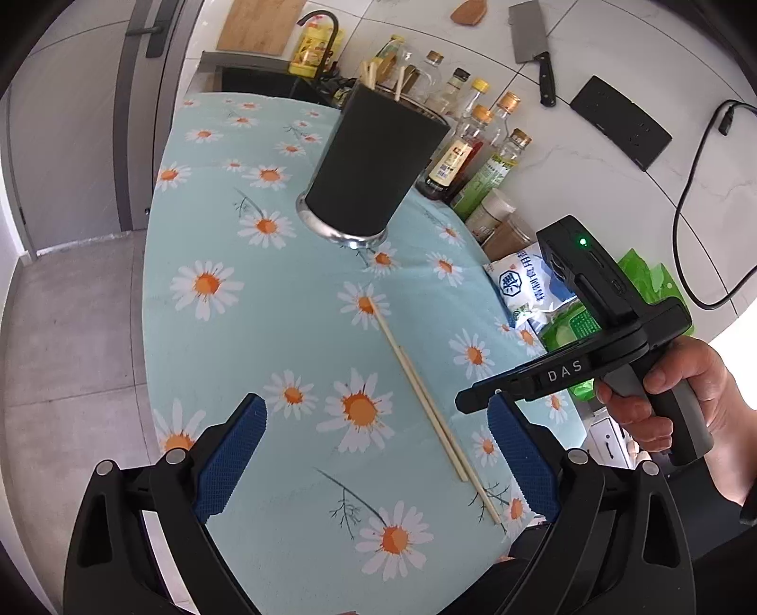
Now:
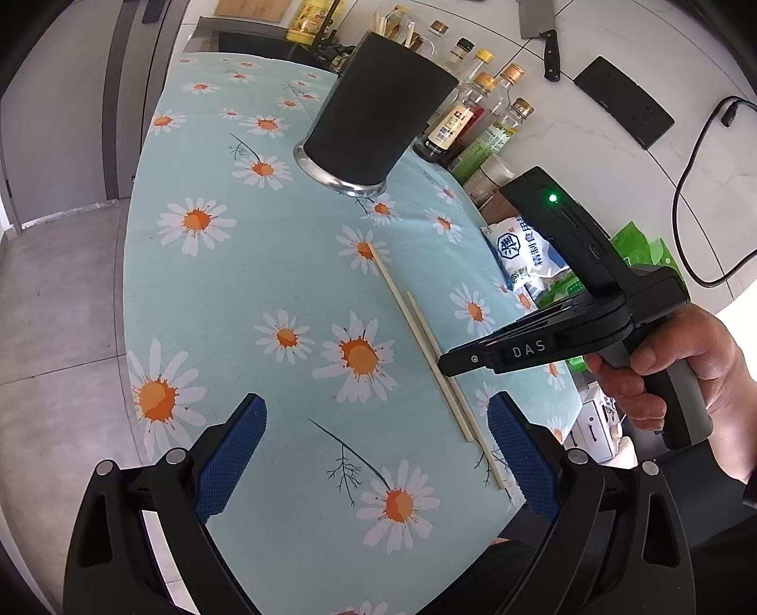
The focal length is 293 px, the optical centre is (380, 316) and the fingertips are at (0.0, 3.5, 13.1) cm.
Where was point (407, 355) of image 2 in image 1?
[405, 406]
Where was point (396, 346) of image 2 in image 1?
[395, 397]
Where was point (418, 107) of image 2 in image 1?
[411, 157]
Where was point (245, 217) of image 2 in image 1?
[252, 279]
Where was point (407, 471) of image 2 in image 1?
[403, 511]
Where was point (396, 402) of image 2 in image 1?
[394, 450]
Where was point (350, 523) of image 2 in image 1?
[349, 555]
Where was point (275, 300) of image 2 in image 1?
[281, 361]
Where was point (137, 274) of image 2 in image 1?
[155, 338]
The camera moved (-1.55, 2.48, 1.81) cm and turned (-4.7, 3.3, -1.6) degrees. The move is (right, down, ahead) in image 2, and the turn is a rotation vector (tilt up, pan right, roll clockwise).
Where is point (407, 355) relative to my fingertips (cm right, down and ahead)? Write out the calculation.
In image 1: (405, 406)
Lens distortion: too large to triangulate
Depth ≈ 22.3 cm
Right of the camera = (x − centre x) × depth ÷ focal length = (407 − 380) × 22.3 ÷ 293 = 2.1 cm
Down from the camera = (y − centre y) × depth ÷ focal length = (355 − 316) × 22.3 ÷ 293 = 3.0 cm
Offset = (right, down, depth) − fingertips = (2.1, 3.0, 22.3) − (0.0, 3.5, 13.1) = (2.1, -0.5, 9.2) cm
Between the fingers? no
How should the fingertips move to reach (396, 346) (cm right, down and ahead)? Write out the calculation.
In image 1: (395, 397)
Lens distortion: too large to triangulate
Depth ≈ 22.3 cm
Right of the camera = (x − centre x) × depth ÷ focal length = (396 − 380) × 22.3 ÷ 293 = 1.2 cm
Down from the camera = (y − centre y) × depth ÷ focal length = (346 − 316) × 22.3 ÷ 293 = 2.3 cm
Offset = (right, down, depth) − fingertips = (1.2, 2.3, 22.3) − (0.0, 3.5, 13.1) = (1.2, -1.2, 9.2) cm
Between the fingers? no
